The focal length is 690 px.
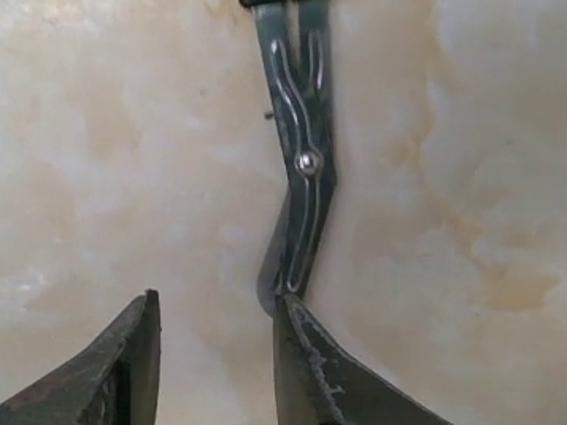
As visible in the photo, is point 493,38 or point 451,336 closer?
point 493,38

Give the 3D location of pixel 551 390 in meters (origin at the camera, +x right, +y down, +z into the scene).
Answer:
(0.081, 0.054, 0.212)

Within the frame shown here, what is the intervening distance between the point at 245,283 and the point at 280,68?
0.207ft

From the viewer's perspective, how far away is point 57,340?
208 mm

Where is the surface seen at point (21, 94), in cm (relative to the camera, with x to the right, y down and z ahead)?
(-7.5, -3.4, 19.1)

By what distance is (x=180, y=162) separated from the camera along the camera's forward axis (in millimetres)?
195

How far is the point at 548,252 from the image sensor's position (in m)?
0.202

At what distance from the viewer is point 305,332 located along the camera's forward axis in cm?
12.0

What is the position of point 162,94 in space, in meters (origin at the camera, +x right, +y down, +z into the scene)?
(-0.034, -0.033, 0.191)

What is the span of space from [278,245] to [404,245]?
36mm

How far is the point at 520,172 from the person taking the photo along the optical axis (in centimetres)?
19.7

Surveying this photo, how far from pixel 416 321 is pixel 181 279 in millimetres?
71

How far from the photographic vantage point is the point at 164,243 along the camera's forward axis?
0.660 ft

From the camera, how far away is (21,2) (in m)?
0.185

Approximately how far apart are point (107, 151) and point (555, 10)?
0.128 meters

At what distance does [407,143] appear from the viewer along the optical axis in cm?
19.5

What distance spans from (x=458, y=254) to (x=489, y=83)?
0.161ft

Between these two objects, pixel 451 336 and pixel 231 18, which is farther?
pixel 451 336

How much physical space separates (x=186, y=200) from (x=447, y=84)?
0.079m

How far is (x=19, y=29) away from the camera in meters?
0.186
